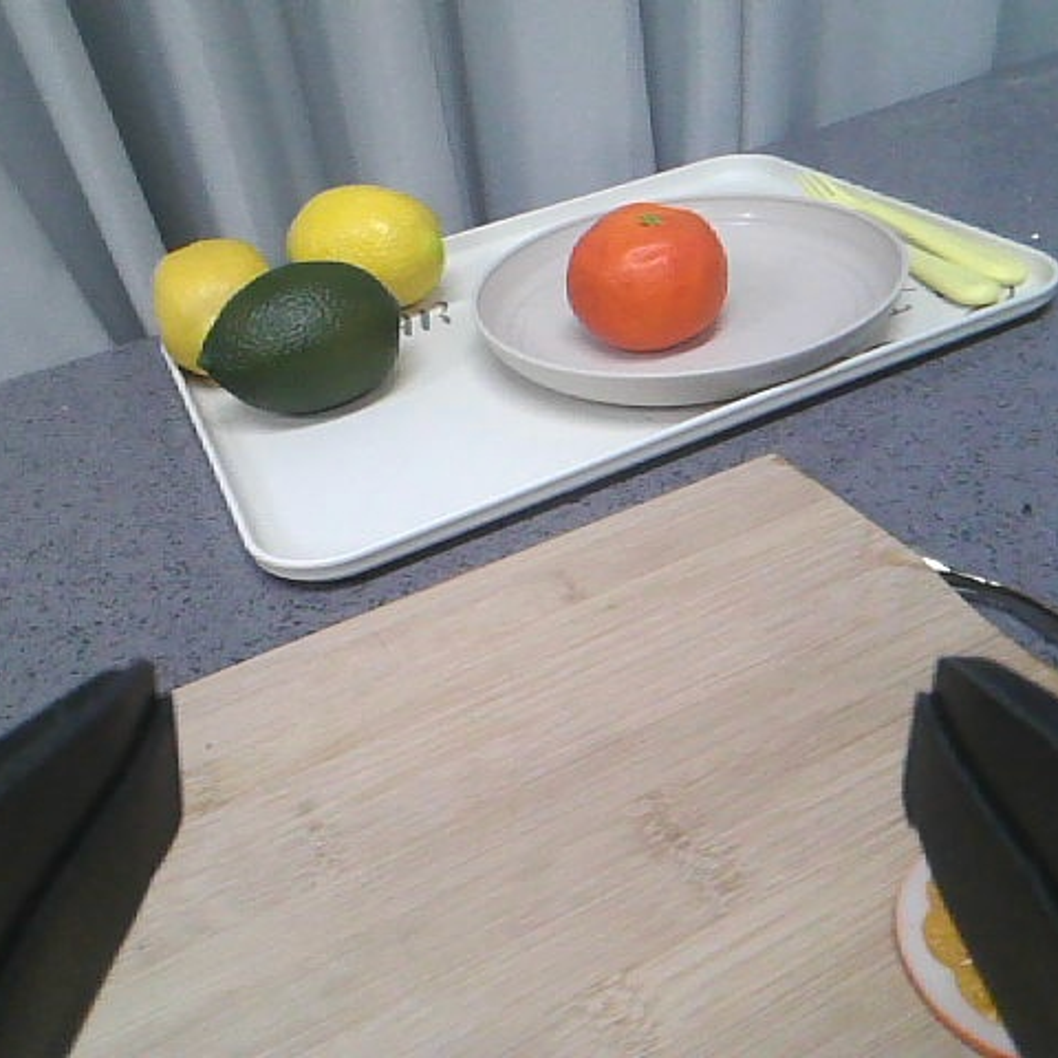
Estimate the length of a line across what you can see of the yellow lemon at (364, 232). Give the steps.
Actual span ≈ 7.5 cm
Opposite edges: (303, 207), (441, 265)
Span in the image = sqrt((441 - 303)^2 + (265 - 207)^2) = 150 px
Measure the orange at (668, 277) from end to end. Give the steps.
Actual span ≈ 6.9 cm
Opposite edges: (567, 277), (726, 277)
Span in the image = 726 - 567 = 159 px
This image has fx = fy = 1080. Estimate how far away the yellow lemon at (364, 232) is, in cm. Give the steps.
Depth = focal length * actual span / span in the image = 1080 * 7.5 / 150 = 54.0 cm
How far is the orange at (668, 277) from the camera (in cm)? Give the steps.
Depth = focal length * actual span / span in the image = 1080 * 6.9 / 159 = 46.9 cm
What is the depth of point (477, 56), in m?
0.648
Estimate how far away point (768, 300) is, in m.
0.518
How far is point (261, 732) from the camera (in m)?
0.308
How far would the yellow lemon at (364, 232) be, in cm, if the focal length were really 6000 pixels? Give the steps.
Depth = focal length * actual span / span in the image = 6000 * 7.5 / 150 = 300.0 cm
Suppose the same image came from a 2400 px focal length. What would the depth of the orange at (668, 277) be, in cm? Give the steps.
Depth = focal length * actual span / span in the image = 2400 * 6.9 / 159 = 104.2 cm
